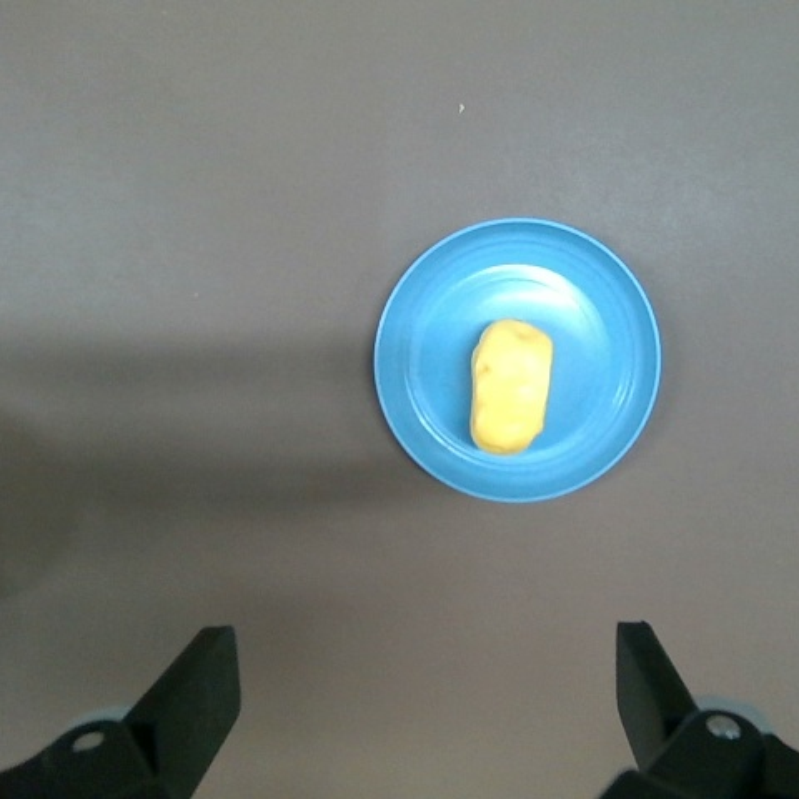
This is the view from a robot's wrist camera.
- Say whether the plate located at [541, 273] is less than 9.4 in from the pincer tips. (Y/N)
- N.
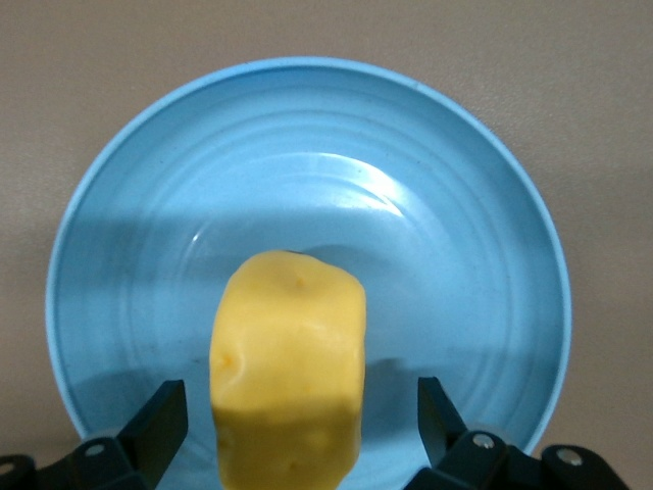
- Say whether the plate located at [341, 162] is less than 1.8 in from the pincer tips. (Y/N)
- N.
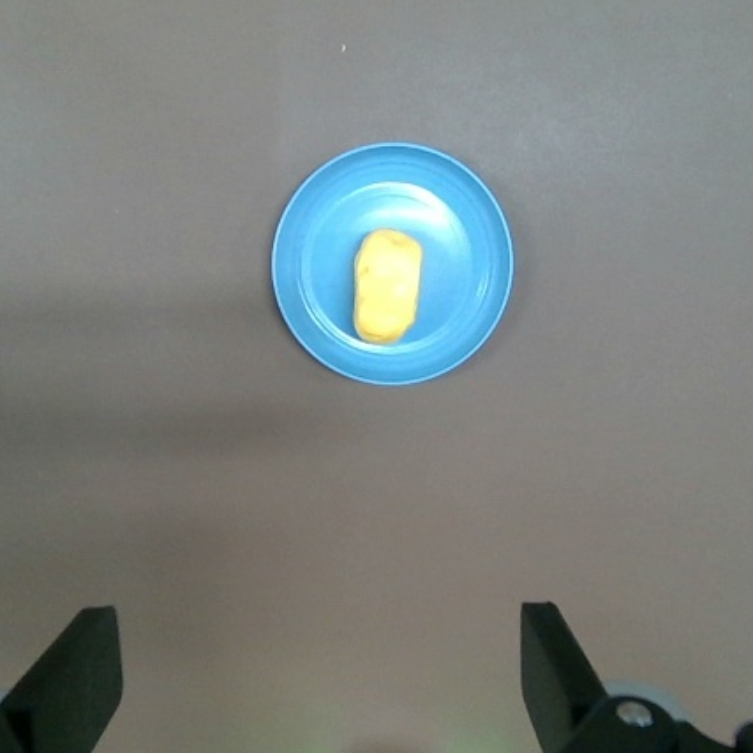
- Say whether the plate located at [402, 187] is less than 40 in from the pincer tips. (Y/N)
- Y.
